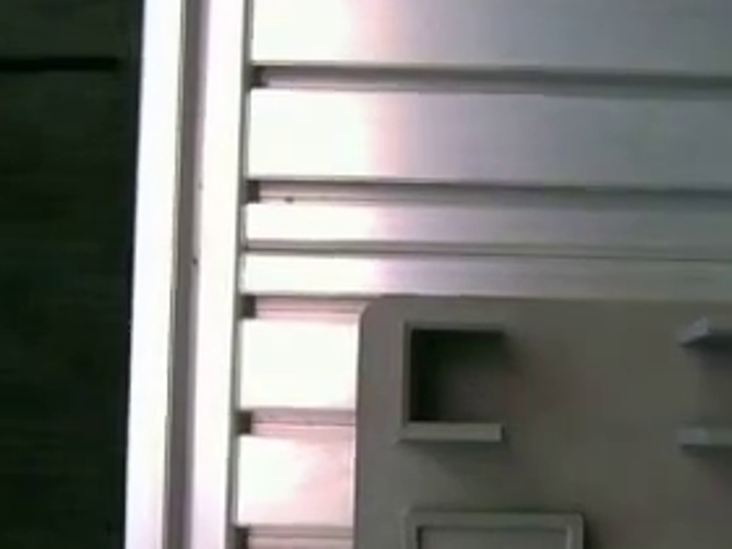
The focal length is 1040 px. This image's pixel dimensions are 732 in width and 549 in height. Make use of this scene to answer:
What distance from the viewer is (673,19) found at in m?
0.363

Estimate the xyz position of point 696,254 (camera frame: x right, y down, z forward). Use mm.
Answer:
(114, -7, 352)

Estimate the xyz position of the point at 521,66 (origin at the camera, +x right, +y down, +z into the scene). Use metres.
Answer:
(0.055, -0.072, 0.366)

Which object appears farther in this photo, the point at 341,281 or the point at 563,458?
the point at 341,281

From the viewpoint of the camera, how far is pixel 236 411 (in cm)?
36.1

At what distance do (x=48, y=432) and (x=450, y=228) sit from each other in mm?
976

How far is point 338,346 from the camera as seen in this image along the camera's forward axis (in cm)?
35.9

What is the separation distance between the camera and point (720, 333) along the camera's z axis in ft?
1.014

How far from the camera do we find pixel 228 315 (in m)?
0.363

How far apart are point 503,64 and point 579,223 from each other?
0.201ft

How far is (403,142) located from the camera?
0.366 meters

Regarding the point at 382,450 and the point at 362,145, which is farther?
the point at 362,145

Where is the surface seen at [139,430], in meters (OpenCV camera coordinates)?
(-0.077, 0.054, 0.360)

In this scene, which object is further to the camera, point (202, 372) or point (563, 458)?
point (202, 372)

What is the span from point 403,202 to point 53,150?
1.001 m

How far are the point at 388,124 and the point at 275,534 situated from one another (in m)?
0.147

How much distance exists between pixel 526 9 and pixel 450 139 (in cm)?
5.3

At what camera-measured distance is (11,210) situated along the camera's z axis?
1277 millimetres

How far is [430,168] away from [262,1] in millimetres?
83

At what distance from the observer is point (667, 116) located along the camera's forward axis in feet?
1.177

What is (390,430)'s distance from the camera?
0.307m
